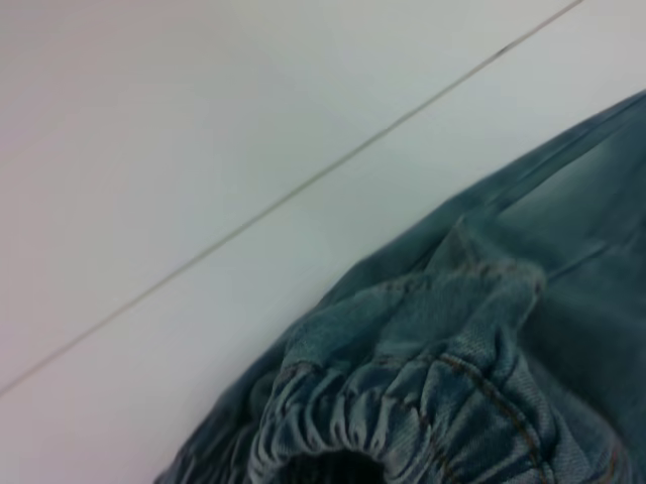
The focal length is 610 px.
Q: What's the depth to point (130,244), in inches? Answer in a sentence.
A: The camera sees point (130,244) at a depth of 16.3 inches.
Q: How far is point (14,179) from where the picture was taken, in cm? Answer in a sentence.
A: In camera coordinates, point (14,179) has a depth of 47.0 centimeters.
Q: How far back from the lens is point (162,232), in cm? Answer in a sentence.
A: From where the picture was taken, point (162,232) is about 41.8 centimeters away.
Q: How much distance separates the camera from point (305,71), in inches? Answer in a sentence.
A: In this image, the depth of point (305,71) is roughly 20.4 inches.
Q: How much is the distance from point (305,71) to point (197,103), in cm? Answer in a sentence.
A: As the crow flies, point (305,71) to point (197,103) is 9.4 centimeters.
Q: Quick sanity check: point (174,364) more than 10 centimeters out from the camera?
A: Yes.
